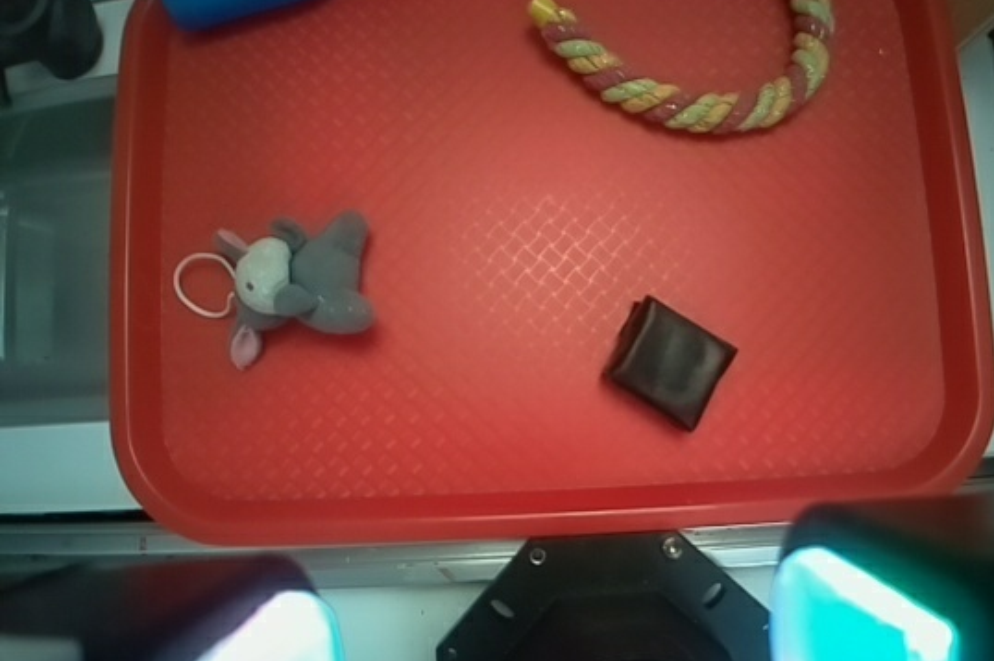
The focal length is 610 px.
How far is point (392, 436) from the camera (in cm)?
27.4
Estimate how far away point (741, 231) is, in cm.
28.4
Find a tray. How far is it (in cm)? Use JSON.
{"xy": [553, 482], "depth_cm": 27.5}
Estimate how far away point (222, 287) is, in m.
0.277
